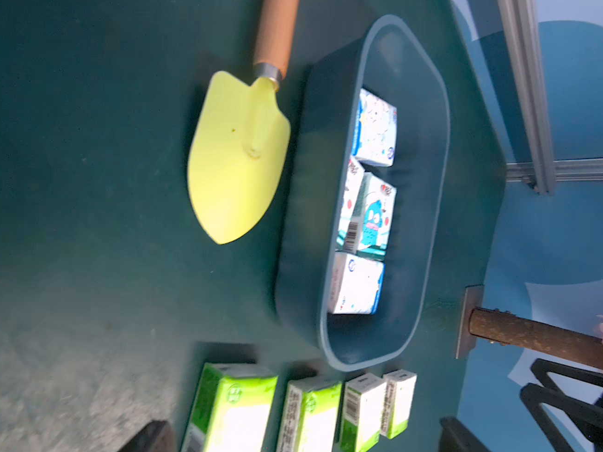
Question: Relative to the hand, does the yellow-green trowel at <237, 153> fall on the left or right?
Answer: left

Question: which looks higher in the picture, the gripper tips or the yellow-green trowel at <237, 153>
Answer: the yellow-green trowel at <237, 153>

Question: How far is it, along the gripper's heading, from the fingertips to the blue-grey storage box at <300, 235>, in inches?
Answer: 5.6 in

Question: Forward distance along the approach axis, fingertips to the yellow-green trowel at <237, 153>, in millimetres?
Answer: 144 mm

